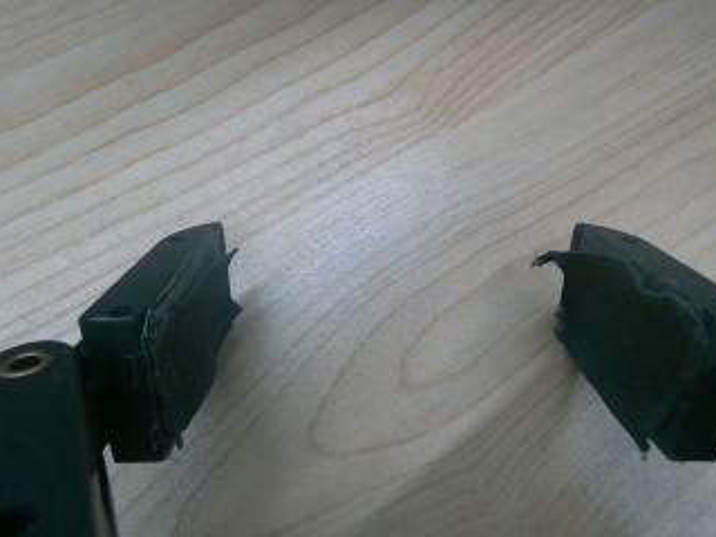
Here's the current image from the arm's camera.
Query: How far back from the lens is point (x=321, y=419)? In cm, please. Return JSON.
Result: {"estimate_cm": 9.6}
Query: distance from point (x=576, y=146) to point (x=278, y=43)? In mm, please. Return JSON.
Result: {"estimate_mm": 87}
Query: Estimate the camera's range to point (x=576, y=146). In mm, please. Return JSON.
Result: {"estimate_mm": 123}
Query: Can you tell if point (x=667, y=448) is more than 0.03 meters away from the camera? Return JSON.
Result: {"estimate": true}
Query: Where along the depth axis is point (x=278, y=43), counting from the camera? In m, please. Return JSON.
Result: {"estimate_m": 0.139}
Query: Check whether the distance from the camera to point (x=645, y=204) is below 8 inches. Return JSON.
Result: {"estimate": true}
